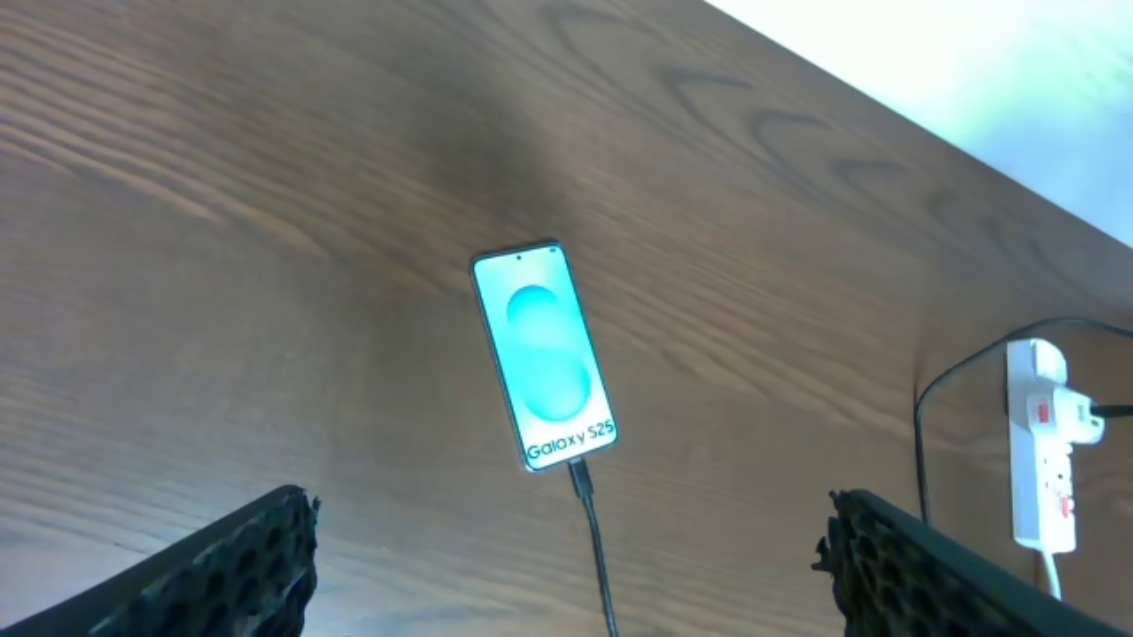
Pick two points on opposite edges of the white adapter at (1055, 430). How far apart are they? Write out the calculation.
True size ≈ 20.2 cm
Opposite edges: (1052, 345), (1061, 551)
Size in the image = √((1061 - 1052)² + (551 - 345)²) = 206 px
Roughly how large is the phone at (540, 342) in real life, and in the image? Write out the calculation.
True size ≈ 14.6 cm
Opposite edges: (513, 249), (573, 456)
Size in the image = √((573 - 513)² + (456 - 249)²) = 216 px
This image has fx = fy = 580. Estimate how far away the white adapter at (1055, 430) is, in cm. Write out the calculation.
Depth = focal length × true size / size in the image = 580 × 20.2 / 206 = 56.9 cm
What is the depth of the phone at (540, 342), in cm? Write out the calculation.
Depth = focal length × true size / size in the image = 580 × 14.6 / 216 = 39.2 cm
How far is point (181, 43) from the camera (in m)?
0.346
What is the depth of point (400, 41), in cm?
40.3
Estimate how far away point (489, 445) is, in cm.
37.0
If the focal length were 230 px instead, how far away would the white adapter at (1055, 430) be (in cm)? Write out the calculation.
Depth = focal length × true size / size in the image = 230 × 20.2 / 206 = 22.6 cm
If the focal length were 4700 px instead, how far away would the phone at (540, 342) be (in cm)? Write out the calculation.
Depth = focal length × true size / size in the image = 4700 × 14.6 / 216 = 317.7 cm
